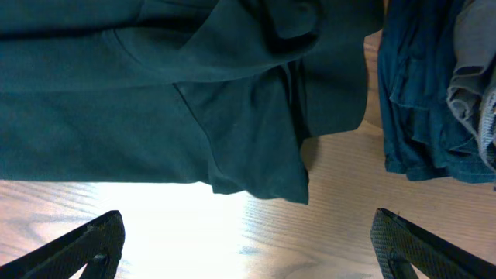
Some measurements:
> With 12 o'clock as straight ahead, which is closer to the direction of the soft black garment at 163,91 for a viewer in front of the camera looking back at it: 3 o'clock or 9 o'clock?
3 o'clock.
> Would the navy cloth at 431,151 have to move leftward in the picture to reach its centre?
Yes.
